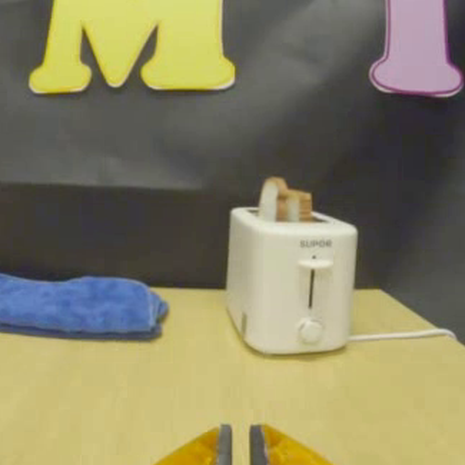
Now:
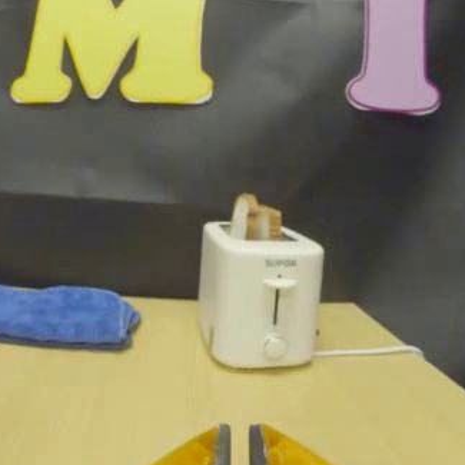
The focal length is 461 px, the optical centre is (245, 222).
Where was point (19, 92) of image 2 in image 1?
[38, 82]
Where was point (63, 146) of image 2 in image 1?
[84, 136]
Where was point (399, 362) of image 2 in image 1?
[435, 345]
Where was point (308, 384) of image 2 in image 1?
[345, 368]
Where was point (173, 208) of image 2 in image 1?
[198, 194]
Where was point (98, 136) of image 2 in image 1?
[119, 125]
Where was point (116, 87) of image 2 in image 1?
[137, 75]
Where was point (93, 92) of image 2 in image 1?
[114, 80]
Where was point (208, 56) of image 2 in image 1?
[229, 42]
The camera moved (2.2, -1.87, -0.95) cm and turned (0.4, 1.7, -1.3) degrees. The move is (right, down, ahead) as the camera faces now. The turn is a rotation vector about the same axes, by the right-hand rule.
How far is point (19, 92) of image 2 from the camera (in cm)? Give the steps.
In image 1: (38, 82)
Lens distortion: too large to triangulate
Estimated depth ≈ 72.8 cm
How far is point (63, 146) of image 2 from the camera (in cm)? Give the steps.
In image 1: (84, 136)
Lens distortion: too large to triangulate
Estimated depth ≈ 73.6 cm
